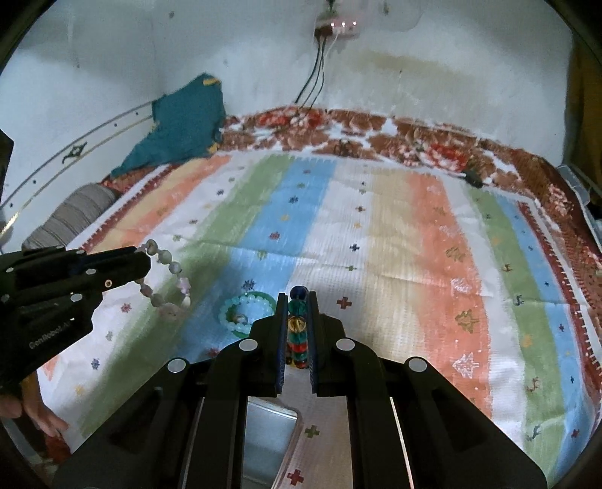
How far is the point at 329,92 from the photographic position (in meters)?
0.787

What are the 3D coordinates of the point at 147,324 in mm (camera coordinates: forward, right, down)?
(279, -230, 118)

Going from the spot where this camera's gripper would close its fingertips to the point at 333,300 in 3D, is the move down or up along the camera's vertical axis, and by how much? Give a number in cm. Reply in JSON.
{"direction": "down", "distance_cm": 3.8}

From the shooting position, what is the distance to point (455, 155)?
2.025 feet

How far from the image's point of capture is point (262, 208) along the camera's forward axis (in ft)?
1.574

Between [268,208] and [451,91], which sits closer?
[268,208]

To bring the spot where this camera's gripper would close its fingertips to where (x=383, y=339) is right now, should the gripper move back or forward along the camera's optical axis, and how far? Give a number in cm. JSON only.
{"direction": "forward", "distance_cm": 13.2}

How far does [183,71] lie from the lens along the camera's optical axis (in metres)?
0.823

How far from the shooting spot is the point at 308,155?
0.671m

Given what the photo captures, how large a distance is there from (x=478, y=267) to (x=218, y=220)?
1.703 feet

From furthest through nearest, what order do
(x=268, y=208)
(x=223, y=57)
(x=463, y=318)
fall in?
(x=223, y=57), (x=268, y=208), (x=463, y=318)

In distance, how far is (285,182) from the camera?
0.549 metres

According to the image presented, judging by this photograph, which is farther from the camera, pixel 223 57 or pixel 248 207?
pixel 223 57

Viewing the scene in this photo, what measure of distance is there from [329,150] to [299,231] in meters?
0.401

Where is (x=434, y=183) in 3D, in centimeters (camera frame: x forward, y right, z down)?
(53.7, 36.4, -17.0)

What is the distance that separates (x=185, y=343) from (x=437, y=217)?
0.515 metres

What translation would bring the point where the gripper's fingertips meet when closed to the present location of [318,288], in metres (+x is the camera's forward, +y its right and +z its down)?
(0.193, 0.024, 0.023)

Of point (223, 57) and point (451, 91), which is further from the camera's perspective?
point (223, 57)

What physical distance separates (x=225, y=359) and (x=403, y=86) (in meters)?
0.983

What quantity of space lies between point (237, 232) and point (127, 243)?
10.81 inches

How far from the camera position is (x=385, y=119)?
741mm

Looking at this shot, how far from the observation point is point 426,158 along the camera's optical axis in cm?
62.9

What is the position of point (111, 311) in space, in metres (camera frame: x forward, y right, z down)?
(0.289, -0.326, 0.113)

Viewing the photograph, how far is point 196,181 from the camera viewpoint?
59.3 centimetres

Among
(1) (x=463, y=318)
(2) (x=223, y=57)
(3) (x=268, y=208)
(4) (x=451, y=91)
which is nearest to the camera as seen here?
(1) (x=463, y=318)

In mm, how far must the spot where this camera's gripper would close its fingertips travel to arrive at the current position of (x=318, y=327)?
41

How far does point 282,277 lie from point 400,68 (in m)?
0.870
